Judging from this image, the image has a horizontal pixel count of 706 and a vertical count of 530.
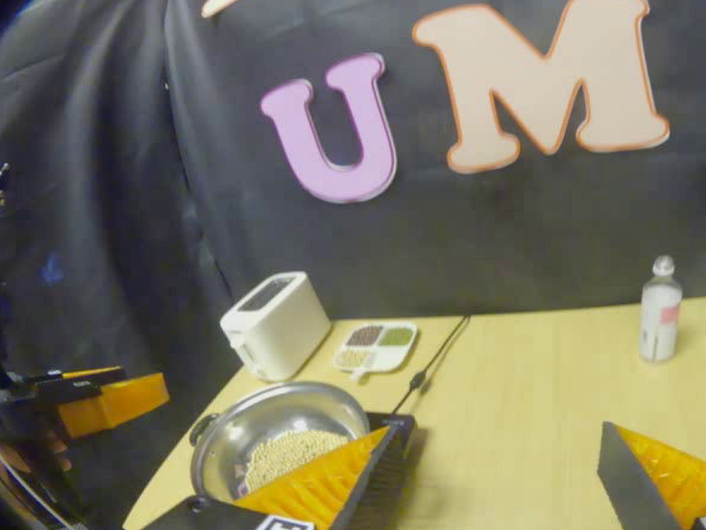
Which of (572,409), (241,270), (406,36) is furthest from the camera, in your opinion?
(241,270)

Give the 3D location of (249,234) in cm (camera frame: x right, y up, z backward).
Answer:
(-25.6, 8.2, -91.5)

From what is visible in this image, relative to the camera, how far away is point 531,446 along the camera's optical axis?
1.090 feet

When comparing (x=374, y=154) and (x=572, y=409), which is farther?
(x=374, y=154)

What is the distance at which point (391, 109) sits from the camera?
601 mm

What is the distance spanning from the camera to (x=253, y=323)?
2.244 ft

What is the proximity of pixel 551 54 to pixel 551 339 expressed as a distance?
503 mm

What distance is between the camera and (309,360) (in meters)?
0.731

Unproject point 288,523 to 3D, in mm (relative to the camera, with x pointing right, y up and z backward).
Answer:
(-24, -70, -75)

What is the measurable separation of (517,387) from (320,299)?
0.554m

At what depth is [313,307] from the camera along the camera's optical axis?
2.648 ft

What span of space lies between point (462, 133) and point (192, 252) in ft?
2.876

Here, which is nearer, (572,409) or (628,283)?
(572,409)

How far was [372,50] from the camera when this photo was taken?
55.8 centimetres

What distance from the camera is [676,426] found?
0.296 m

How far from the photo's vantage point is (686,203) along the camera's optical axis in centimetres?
44.1

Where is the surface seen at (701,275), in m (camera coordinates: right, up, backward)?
(0.617, -0.017, -0.481)

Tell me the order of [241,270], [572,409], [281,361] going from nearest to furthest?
[572,409], [281,361], [241,270]

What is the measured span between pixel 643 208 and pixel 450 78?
40.1 cm

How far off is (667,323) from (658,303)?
0.118ft

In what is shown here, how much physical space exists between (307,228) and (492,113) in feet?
1.508

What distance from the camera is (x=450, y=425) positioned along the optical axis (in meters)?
0.416
